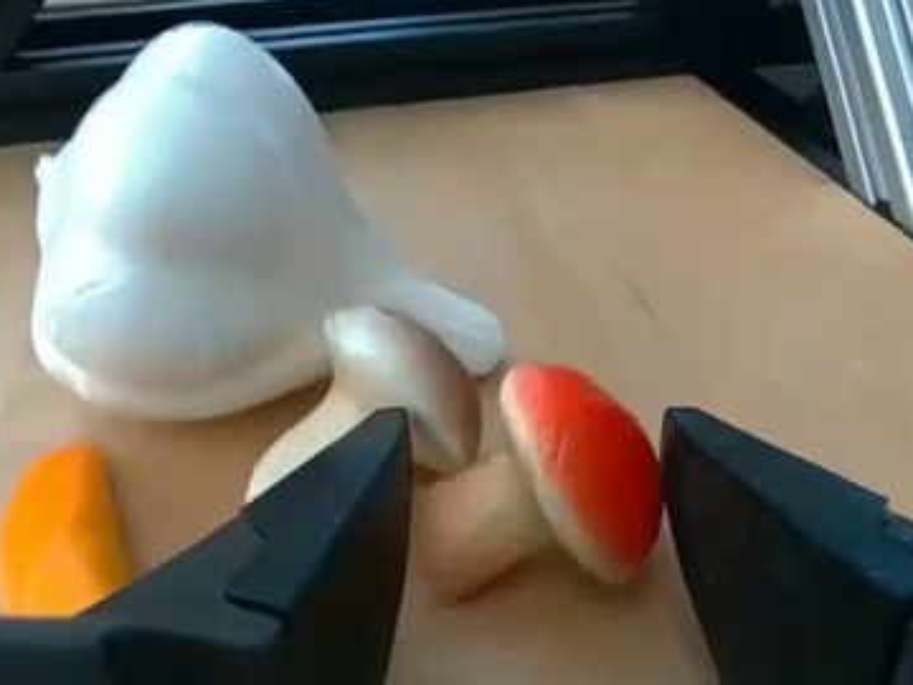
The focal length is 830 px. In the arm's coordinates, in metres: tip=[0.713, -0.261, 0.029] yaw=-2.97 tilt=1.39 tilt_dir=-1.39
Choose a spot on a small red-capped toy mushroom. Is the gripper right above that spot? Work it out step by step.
Small red-capped toy mushroom: at (538, 485)
Where the gripper would land: (539, 461)
Error right in the picture ≈ -0.001 m
Error up in the picture ≈ -0.010 m
Picture right, in the arm's axes = (cos(yaw), sin(yaw)) = (cos(-2.97), sin(-2.97)) = (-0.985, -0.171)
Picture up, in the arm's axes = (-sin(yaw), cos(yaw)) = (0.171, -0.985)
Move = error right × picture right + error up × picture up = -0.001 × (-0.985, -0.171) + (-0.010) × (0.171, -0.985) = (-0.001, 0.010) m
Target = tip + move = (0.713, -0.261) + (-0.001, 0.010) = (0.712, -0.251) m
Length of the move = √((-0.001)² + 0.010²) = 0.010 m
Lined up (within 0.02 m)? 0.010 < 0.02, so yes
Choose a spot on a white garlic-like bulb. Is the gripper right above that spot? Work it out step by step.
White garlic-like bulb: at (206, 234)
Where the gripper would land: (539, 461)
Error right in the picture ≈ -0.045 m
Error up in the picture ≈ 0.017 m
Picture right, in the arm's axes = (cos(yaw), sin(yaw)) = (cos(-2.97), sin(-2.97)) = (-0.985, -0.171)
Picture up, in the arm's axes = (-sin(yaw), cos(yaw)) = (0.171, -0.985)
Move = error right × picture right + error up × picture up = -0.045 × (-0.985, -0.171) + 0.017 × (0.171, -0.985) = (0.047, -0.009) m
Target = tip + move = (0.713, -0.261) + (0.047, -0.009) = (0.760, -0.270) m
Length of the move = √(0.047² + (-0.009)²) = 0.048 m
Lined up (within 0.02 m)? 0.048 ≥ 0.02, so no
